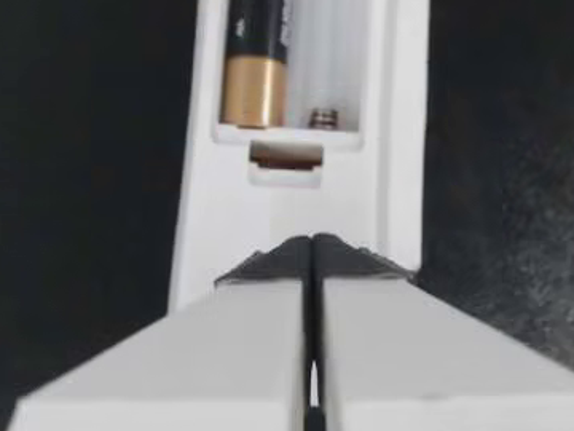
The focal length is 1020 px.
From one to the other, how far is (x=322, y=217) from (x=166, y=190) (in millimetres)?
46

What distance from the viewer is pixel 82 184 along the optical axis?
0.773 ft

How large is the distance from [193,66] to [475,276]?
8.2cm

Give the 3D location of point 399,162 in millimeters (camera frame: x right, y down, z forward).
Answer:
(25, -12, 227)

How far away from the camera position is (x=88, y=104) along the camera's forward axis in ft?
0.784

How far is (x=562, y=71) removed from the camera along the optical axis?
23.6cm

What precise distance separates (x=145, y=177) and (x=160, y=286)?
0.083 ft

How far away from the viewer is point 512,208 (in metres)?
0.231

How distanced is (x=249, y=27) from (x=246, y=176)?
3.1cm

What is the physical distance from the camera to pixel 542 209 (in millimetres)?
231

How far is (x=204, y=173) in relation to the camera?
20.9 cm

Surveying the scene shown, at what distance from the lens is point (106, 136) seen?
23.7cm

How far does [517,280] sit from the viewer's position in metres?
0.228

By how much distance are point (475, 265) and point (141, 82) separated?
0.088 m

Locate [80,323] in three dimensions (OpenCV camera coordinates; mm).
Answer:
(-46, 24, 230)

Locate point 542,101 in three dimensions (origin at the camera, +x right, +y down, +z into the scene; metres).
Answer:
(0.060, -0.027, 0.235)

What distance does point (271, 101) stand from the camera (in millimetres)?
210

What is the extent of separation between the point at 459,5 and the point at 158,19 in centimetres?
7.1
